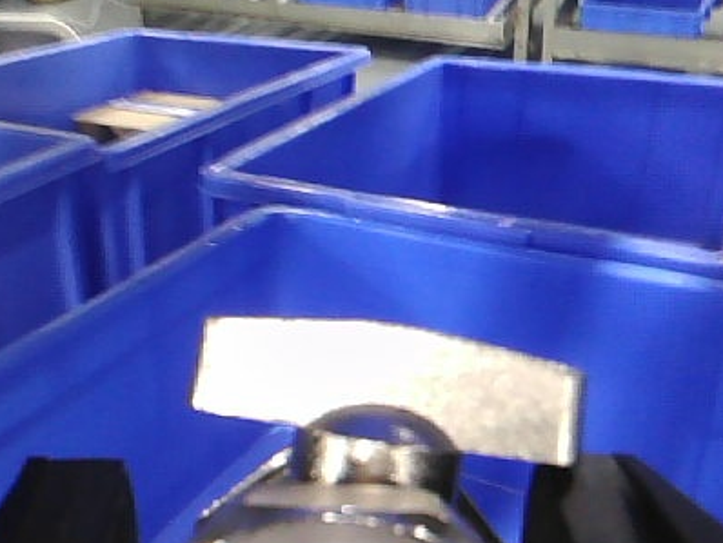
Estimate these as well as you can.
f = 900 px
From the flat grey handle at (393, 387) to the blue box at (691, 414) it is 17.3 in.
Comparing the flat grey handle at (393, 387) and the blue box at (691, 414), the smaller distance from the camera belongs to the flat grey handle.
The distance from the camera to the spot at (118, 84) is 43.2 in.
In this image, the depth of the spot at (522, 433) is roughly 4.4 in.
